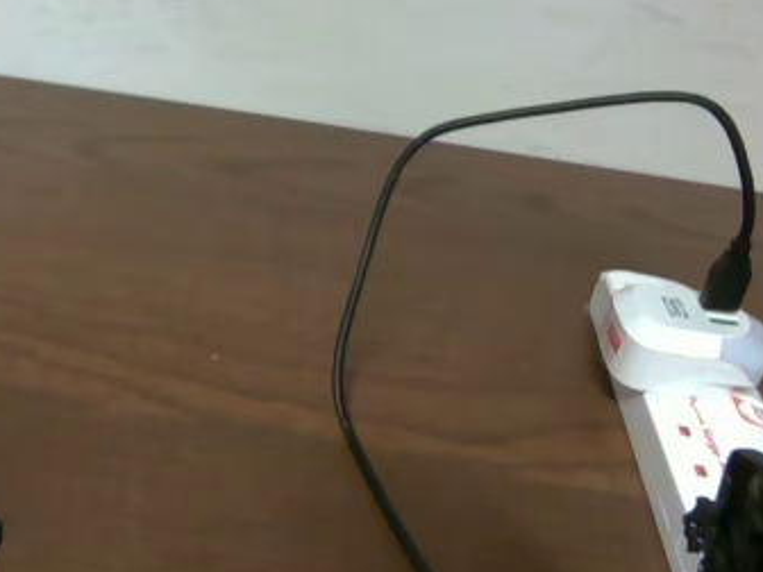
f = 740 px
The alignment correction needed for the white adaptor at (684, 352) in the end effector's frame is 162 millimeters to the right and 107 millimeters down.
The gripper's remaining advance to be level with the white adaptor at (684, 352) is 217 millimeters.
